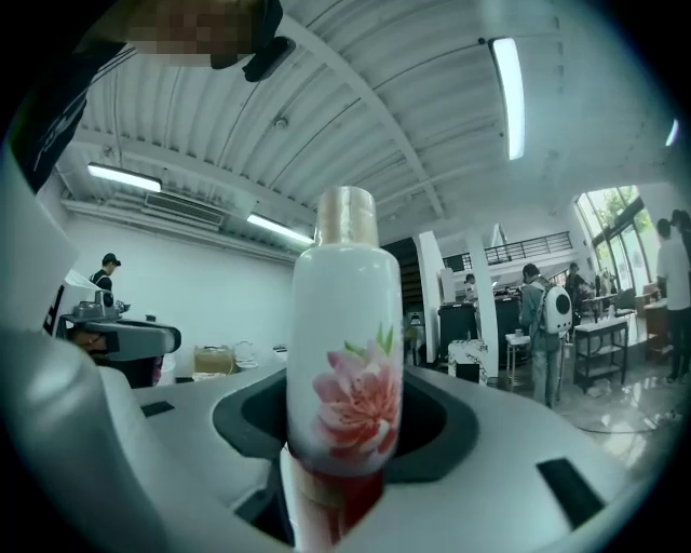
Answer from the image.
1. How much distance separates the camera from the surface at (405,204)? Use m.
2.318 m
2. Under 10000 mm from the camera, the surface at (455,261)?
yes
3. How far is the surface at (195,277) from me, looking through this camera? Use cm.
221.3 cm
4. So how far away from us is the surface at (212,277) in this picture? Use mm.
2423 mm
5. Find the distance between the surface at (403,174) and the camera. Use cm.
175.5 cm
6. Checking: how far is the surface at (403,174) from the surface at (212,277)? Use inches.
133.0 in
